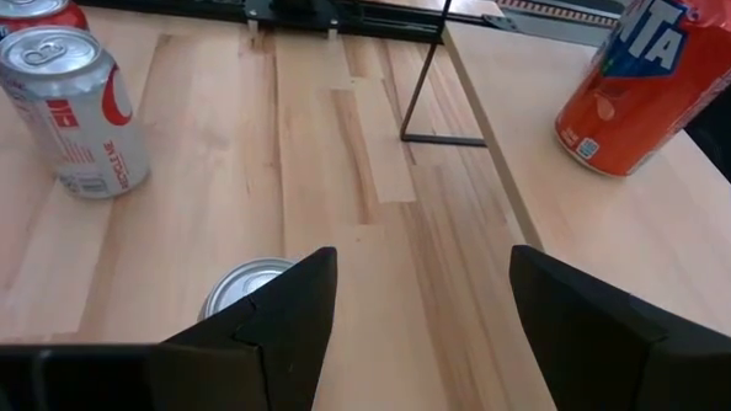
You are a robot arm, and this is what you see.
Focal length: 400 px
Q: Cutting the photo along a vertical line between the silver can at (259,271) and the red can at (37,4), which half, right or left, would the red can at (37,4) end up in?
A: left
Q: If this photo were flipped vertically, would the red can at (37,4) appear on the left or right side of the gripper?
A: left
